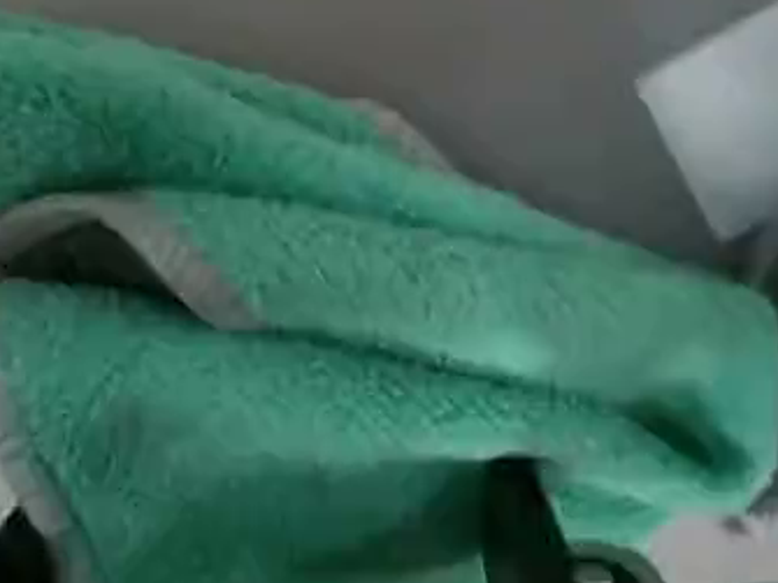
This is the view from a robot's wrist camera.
**Question:** How far from the tips of my gripper is the cloth @ (265, 333) (centimetres)? Format: JSON
**Answer:** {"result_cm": 5.8}

